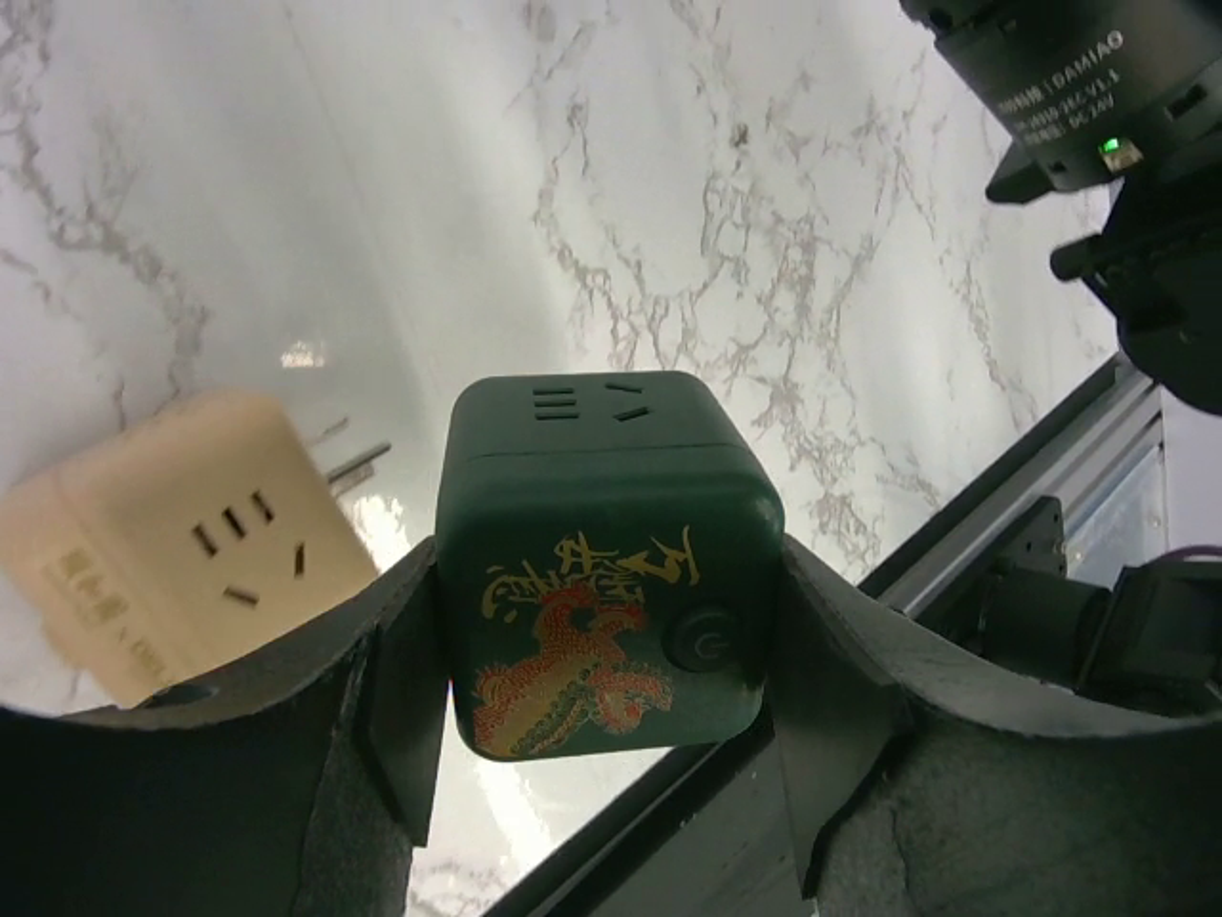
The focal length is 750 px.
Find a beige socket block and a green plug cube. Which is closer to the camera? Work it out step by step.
Beige socket block: pixel (188, 539), depth ≈ 15.1 cm
Green plug cube: pixel (613, 516), depth ≈ 11.3 cm
Comparison: 11.3 < 15.1
Closer to the camera: green plug cube
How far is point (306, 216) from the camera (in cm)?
21.0
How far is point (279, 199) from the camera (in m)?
0.205
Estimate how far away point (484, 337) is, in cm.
24.7
